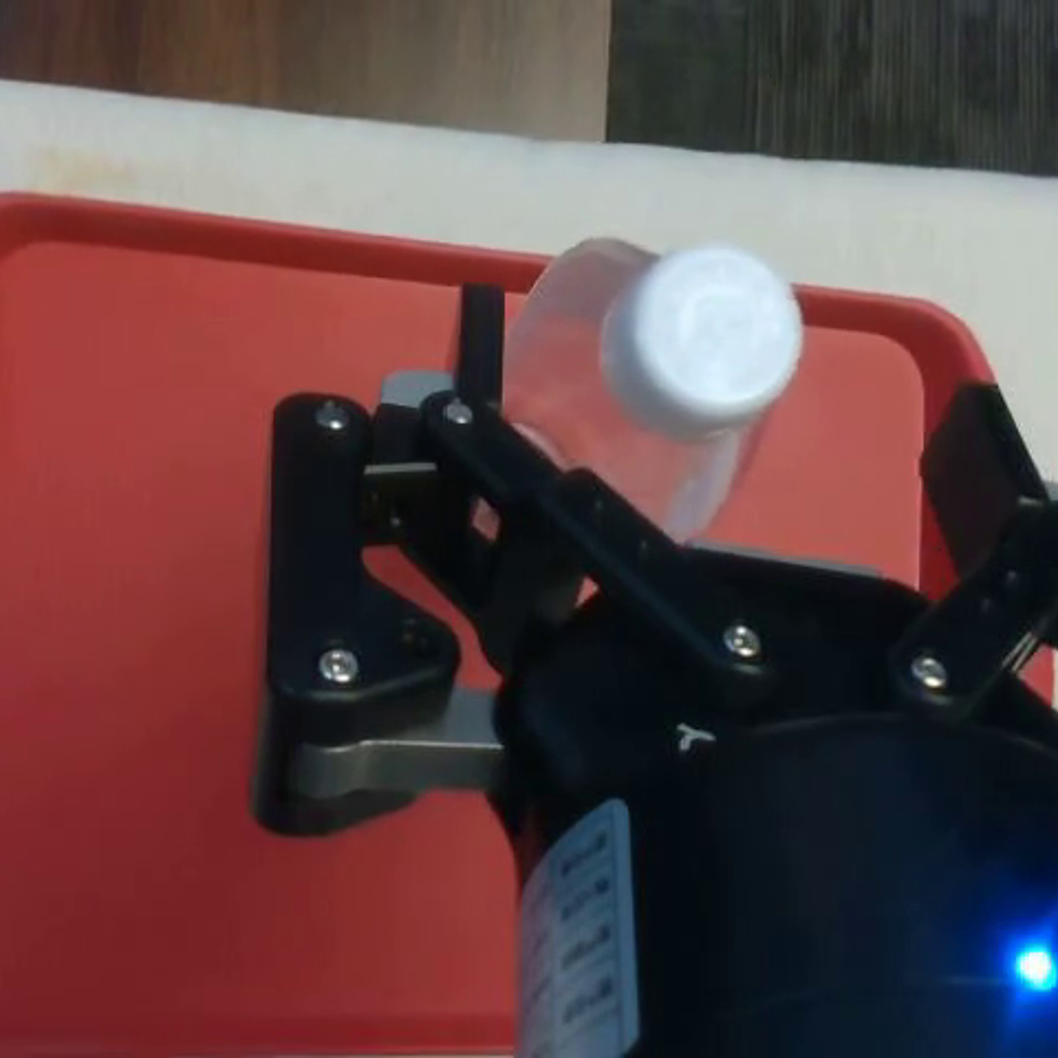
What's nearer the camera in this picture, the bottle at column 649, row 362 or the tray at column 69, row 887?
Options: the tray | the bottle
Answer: the bottle
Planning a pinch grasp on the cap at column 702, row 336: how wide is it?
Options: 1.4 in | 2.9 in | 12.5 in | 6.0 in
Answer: 1.4 in
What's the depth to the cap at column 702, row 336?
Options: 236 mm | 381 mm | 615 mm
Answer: 236 mm
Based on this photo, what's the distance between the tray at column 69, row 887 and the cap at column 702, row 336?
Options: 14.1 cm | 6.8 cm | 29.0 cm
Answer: 29.0 cm
